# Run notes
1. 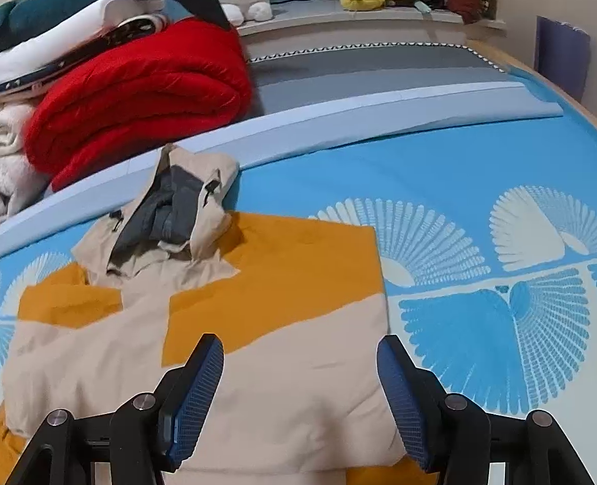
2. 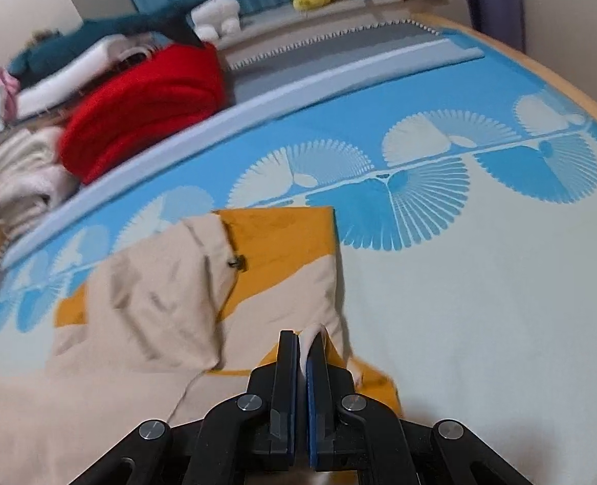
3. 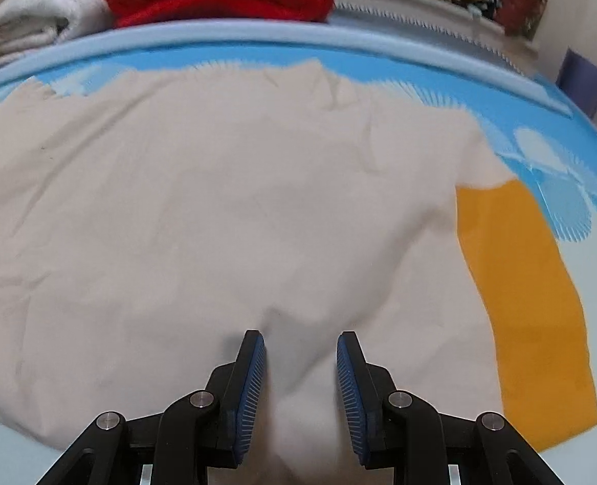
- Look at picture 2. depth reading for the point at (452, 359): 0.284 m.
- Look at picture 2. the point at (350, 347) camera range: 0.331 m.
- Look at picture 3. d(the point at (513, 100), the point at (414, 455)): 0.827 m.
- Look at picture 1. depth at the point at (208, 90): 0.543 m.
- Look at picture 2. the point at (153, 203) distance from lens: 0.672 m.
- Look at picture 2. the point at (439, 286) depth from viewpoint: 0.342 m.
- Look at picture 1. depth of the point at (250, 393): 0.271 m.
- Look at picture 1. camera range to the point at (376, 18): 0.856 m.
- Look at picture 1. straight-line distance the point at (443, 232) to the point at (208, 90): 0.485 m.
